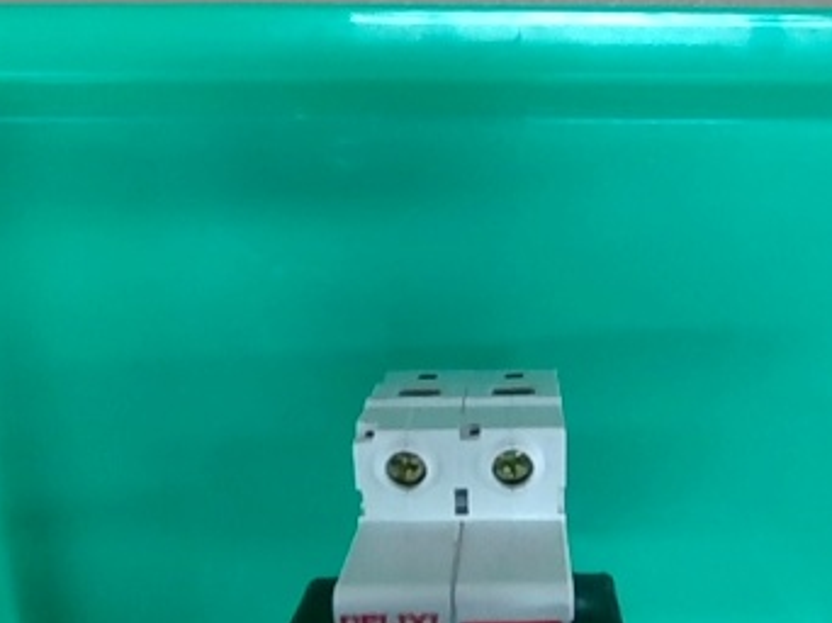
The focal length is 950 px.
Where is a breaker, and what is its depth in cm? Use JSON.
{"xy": [453, 602], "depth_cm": 14.0}
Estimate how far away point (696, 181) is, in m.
0.218
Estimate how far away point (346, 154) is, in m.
0.213
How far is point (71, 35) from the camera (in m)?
0.178
